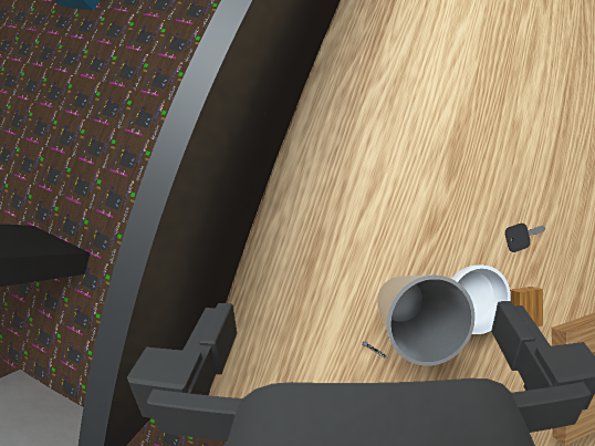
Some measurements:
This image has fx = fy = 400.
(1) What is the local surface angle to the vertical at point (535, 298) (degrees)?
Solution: 90 deg.
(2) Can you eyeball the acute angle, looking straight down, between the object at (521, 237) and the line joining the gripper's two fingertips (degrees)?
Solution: 16 deg.
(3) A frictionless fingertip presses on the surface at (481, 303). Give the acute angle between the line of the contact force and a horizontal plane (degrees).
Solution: 90 deg.
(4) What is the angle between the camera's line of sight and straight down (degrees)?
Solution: 3 deg.
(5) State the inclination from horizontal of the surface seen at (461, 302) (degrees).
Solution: 84 deg.
